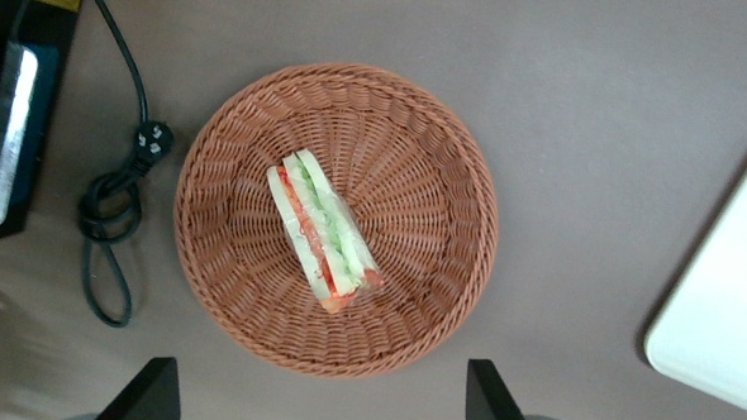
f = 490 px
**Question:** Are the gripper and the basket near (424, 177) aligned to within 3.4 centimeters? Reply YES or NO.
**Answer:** NO

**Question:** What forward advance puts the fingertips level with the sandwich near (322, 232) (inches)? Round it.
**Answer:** Roughly 9 inches

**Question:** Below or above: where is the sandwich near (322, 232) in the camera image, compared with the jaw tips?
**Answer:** Above

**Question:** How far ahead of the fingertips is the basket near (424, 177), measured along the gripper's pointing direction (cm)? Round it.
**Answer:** Roughly 32 centimeters

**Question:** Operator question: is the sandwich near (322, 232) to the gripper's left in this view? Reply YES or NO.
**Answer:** YES

